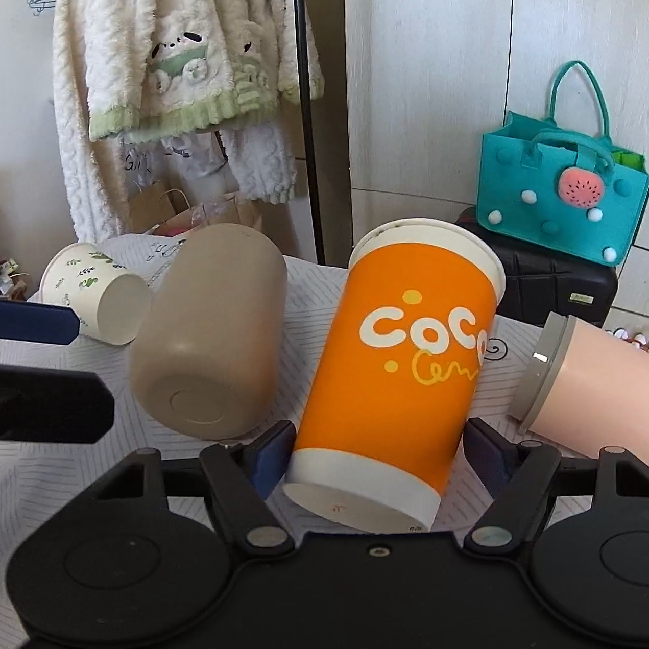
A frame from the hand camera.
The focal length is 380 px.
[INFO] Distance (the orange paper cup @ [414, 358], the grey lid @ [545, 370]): 2.5 inches
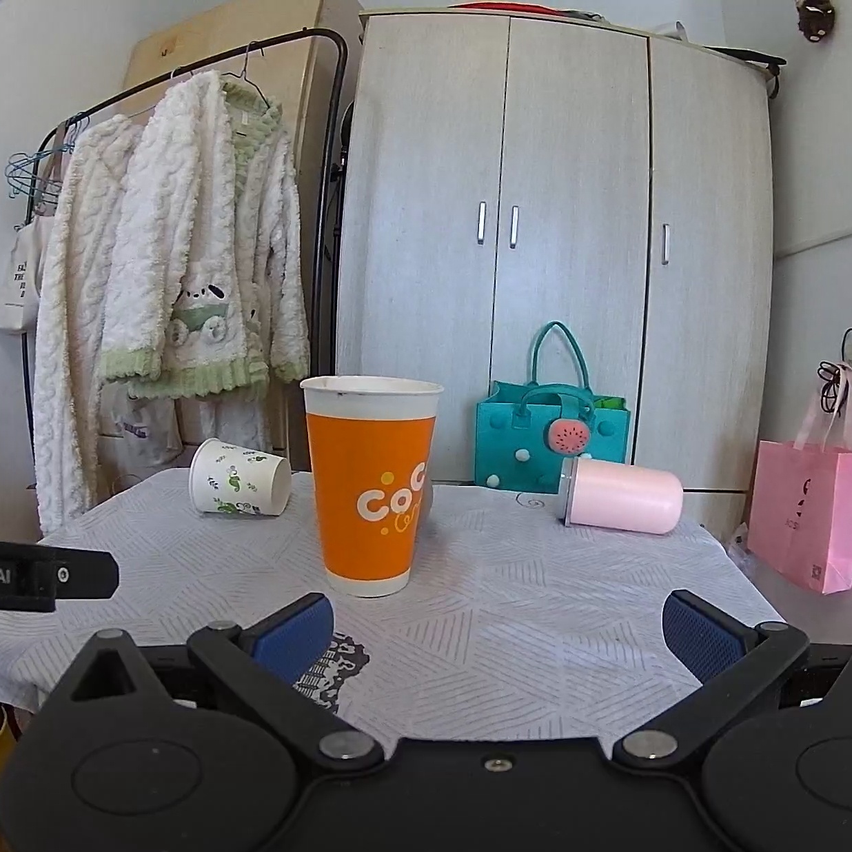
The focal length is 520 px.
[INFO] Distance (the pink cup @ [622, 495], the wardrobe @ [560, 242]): 32.0 inches
